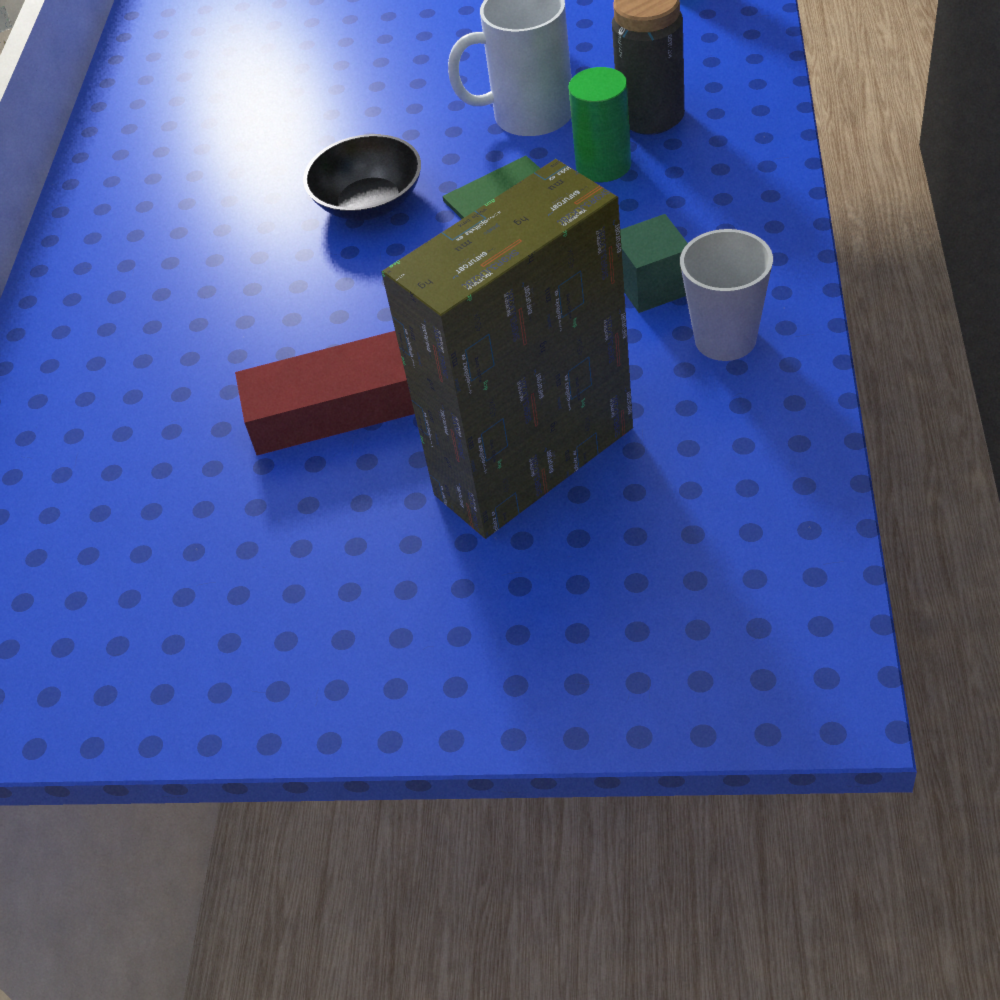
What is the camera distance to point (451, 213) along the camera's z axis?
1.264m

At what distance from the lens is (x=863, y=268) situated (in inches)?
89.77

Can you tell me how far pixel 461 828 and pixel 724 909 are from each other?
0.327 meters

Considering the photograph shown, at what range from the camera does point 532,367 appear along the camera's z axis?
951mm

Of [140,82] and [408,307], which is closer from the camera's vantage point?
[408,307]

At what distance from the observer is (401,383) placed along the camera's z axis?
1.088m

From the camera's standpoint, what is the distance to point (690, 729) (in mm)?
914

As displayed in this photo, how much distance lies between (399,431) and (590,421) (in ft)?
0.521

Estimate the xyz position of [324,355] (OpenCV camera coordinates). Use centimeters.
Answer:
(-13.6, -11.2, 111.4)

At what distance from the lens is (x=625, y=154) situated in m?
1.255

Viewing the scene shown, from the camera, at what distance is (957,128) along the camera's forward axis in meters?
2.139

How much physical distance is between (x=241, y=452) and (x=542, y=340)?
29.1cm

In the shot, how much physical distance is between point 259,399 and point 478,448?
0.216 meters

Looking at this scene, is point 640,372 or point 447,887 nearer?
point 640,372

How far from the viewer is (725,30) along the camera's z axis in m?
1.391

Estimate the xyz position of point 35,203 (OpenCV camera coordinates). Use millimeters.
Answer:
(-432, -276, 1340)

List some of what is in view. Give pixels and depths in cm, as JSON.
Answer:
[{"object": "block", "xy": [324, 393], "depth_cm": 108.7}, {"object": "mug", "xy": [521, 65], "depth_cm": 126.3}]

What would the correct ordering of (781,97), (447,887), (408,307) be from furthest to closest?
(447,887) > (781,97) > (408,307)
